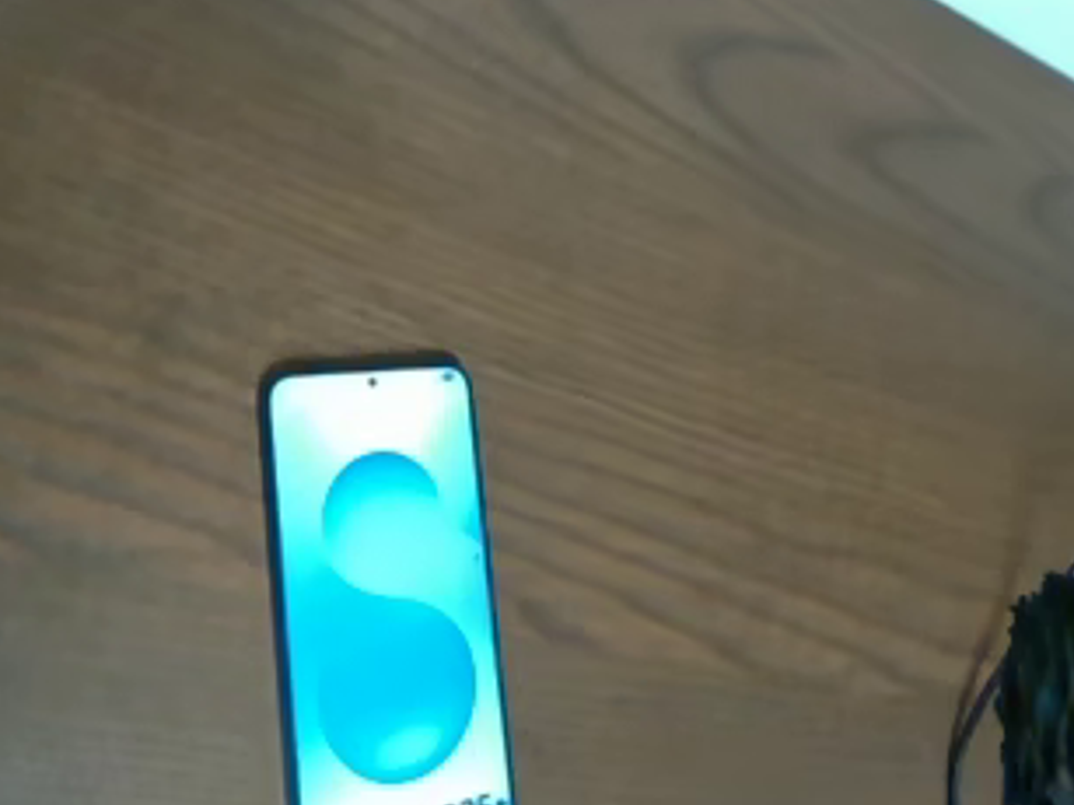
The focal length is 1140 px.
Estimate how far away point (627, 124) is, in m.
0.473
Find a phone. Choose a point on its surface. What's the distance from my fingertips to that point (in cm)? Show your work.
Where the fingertips would meet: pixel (470, 649), depth ≈ 9.5 cm
Phone: pixel (383, 582), depth ≈ 36.5 cm
Ahead = object depth - fingertip depth = 36.5 - 9.5 = 27.0 cm
Right of the fingertips ≈ -3.1 cm
Down from the fingertips ≈ 7.4 cm
Total distance = √(ahead² + right² + down²) = √(27.0² + (-3.1)² + 7.4²) = 28.2 cm
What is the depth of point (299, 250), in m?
0.384
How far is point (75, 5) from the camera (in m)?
0.362
